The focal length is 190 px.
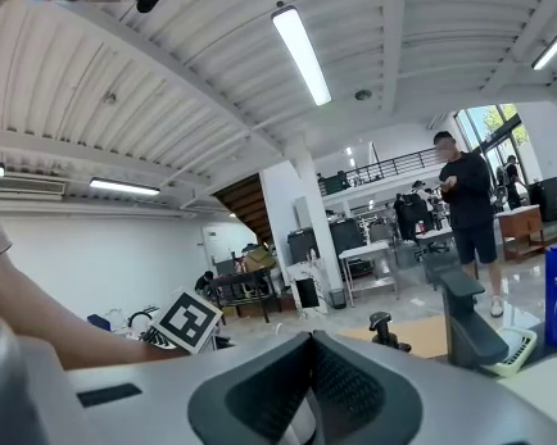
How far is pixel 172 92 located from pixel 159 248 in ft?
11.796

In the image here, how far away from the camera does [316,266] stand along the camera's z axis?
8.360 feet

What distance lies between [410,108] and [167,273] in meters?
5.885

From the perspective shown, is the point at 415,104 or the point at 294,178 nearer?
the point at 415,104

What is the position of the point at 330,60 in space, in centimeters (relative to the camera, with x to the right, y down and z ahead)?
(48.2, -177.8, 174.3)

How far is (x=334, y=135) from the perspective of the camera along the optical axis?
3004 mm

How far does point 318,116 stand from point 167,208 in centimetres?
392.5

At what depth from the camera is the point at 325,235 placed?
2.965 metres

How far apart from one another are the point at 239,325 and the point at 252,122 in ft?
10.175

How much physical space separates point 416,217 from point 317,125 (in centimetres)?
223.4

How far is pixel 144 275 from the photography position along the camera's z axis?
12.763ft

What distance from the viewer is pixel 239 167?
143.34 inches

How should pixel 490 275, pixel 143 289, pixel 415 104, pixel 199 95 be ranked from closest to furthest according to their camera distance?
pixel 490 275 < pixel 199 95 < pixel 415 104 < pixel 143 289

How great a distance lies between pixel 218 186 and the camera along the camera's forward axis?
3946 mm

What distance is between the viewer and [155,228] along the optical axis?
4425mm

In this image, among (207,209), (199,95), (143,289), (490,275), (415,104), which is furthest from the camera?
(207,209)

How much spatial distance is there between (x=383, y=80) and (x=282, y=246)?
9.941 feet

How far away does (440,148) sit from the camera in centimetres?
131.0

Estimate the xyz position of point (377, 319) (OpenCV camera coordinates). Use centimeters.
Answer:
(15.9, 16.1, 26.6)

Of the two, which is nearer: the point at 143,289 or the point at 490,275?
the point at 490,275

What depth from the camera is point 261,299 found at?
292.0 cm

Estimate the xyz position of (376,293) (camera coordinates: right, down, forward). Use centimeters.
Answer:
(152.2, 111.6, 265.9)

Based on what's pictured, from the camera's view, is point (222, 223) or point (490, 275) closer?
point (490, 275)
